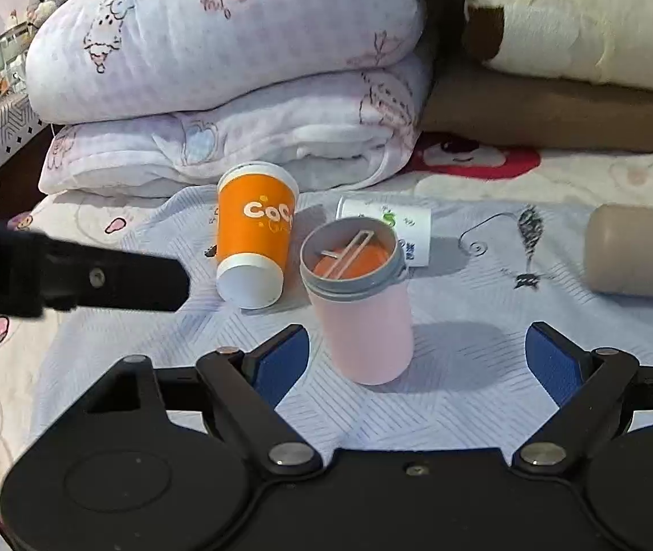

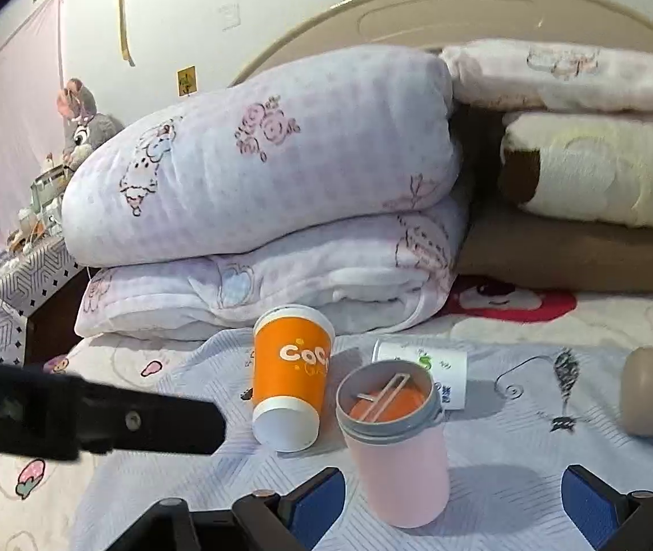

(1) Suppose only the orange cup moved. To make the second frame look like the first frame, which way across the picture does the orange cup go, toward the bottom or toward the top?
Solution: toward the top
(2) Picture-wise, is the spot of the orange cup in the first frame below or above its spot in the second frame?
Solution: above
